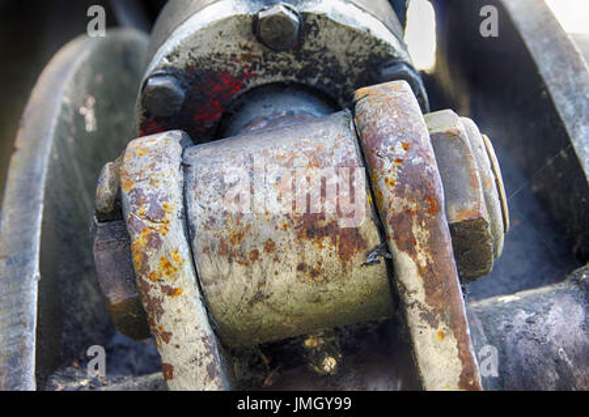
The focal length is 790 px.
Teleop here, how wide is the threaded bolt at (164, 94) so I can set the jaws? Approximately 24 millimeters.
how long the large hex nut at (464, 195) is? It's 74 millimeters long.
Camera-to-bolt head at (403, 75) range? I'd estimate 432 millimeters.
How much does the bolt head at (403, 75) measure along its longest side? It's about 32 millimeters long.
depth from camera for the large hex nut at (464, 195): It's about 337 millimeters away.
